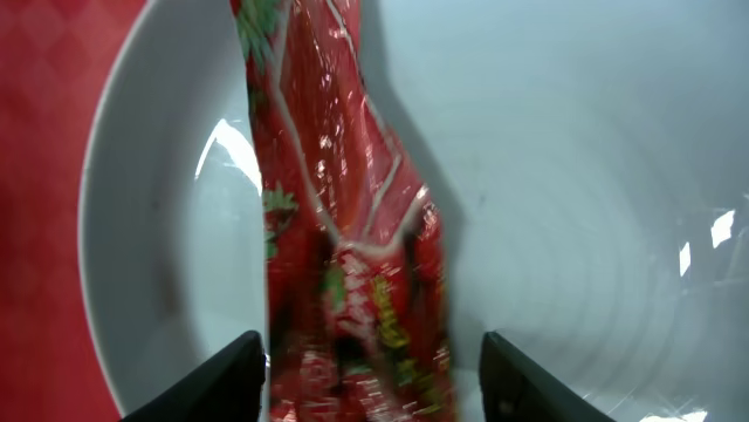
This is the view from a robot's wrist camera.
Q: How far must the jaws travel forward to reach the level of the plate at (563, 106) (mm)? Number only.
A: 13
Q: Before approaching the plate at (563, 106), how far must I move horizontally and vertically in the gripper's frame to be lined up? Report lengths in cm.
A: 4.2 right / 5.7 up
